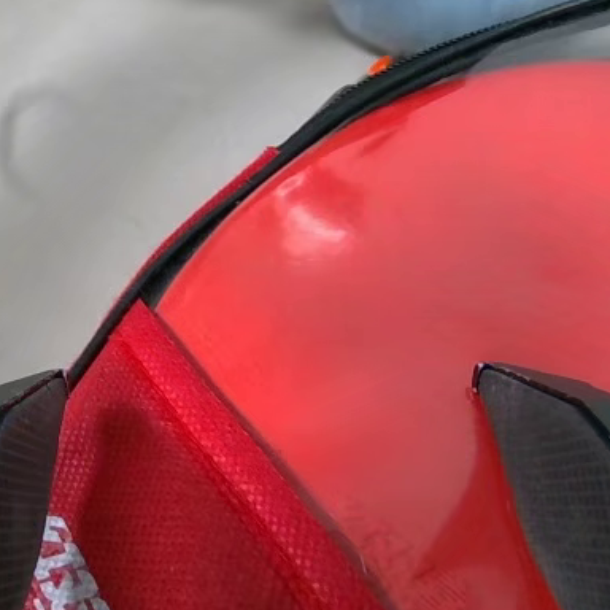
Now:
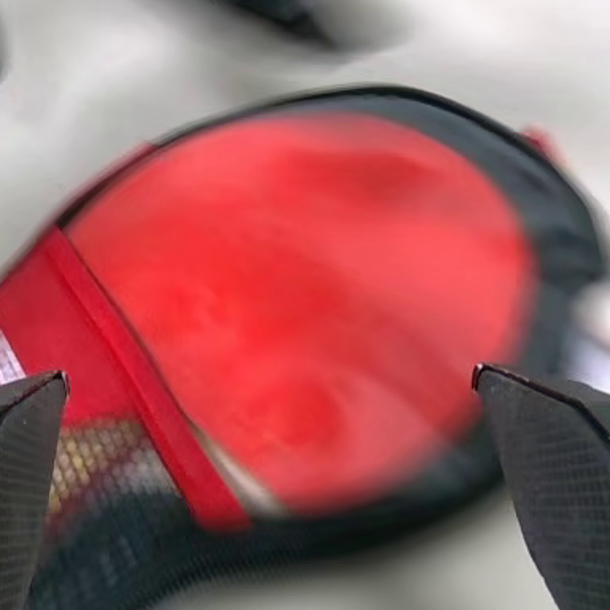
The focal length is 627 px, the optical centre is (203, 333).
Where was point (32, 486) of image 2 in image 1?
on the gripper
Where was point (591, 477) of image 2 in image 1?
on the gripper
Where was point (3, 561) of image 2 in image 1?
on the gripper
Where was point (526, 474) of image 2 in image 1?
on the gripper
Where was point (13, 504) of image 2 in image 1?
on the gripper
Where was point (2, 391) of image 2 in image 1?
on the gripper
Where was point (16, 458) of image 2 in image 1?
on the gripper
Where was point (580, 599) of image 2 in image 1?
on the gripper
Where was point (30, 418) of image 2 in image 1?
on the gripper
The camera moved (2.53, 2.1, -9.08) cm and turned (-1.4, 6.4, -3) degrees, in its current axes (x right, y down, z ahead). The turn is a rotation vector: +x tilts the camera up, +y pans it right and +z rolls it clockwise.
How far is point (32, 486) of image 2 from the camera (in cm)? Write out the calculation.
In image 1: it moves with the camera, so can't triangulate
Depth ~ 8.7 cm
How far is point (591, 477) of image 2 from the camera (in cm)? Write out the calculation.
In image 1: it moves with the camera, so can't triangulate
Depth ~ 7.3 cm
